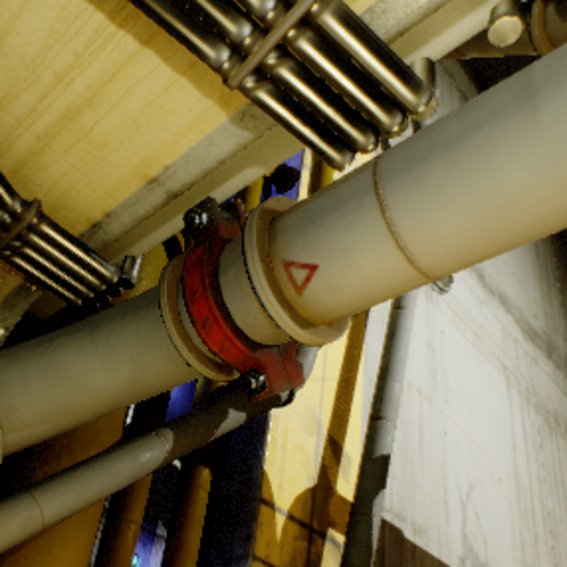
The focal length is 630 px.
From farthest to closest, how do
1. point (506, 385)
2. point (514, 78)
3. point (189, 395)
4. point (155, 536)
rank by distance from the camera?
point (506, 385) → point (189, 395) → point (155, 536) → point (514, 78)

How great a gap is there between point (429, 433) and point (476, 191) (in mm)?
5939

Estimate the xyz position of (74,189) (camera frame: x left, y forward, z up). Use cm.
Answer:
(98, 293, 43)

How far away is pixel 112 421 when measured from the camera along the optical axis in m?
3.74

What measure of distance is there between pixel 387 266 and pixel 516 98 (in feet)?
2.00

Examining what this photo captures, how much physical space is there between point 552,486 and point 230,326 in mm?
9091

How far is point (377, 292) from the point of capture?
246 centimetres

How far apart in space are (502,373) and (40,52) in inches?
357

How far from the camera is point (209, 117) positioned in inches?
103

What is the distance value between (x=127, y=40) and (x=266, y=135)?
681 mm

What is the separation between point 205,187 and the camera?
301 centimetres

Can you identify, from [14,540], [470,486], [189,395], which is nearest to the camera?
[14,540]

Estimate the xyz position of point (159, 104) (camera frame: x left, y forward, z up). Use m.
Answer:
(0.51, 2.59, 0.69)

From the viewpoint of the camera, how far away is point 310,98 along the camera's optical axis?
7.78 feet

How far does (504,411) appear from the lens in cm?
971

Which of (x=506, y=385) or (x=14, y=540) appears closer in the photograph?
(x=14, y=540)

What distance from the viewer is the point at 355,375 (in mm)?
6790

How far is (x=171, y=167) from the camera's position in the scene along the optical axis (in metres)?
2.81

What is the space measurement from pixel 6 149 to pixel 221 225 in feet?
3.32

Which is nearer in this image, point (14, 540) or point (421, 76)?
point (421, 76)

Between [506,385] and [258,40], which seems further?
[506,385]

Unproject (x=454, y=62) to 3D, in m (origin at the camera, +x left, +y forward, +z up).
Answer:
(-3.18, 14.28, 4.19)

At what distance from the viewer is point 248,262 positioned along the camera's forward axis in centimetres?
251
